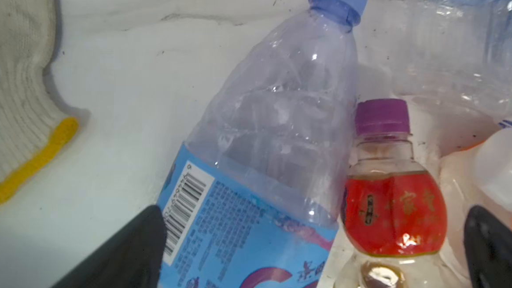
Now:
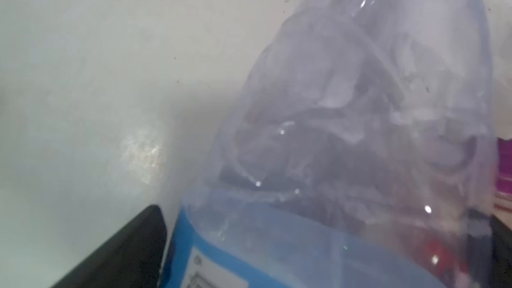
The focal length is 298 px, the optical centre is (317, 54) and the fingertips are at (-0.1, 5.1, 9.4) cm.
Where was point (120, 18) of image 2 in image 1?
[159, 67]
